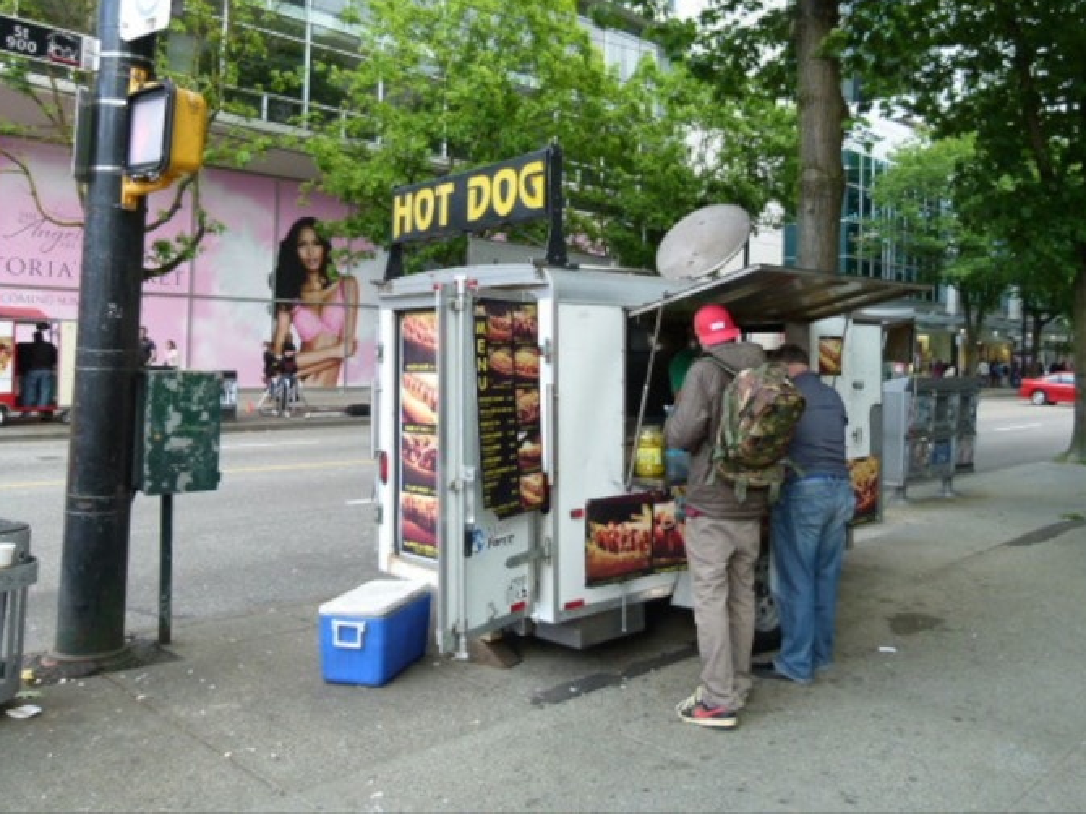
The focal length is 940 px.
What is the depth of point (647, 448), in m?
5.36
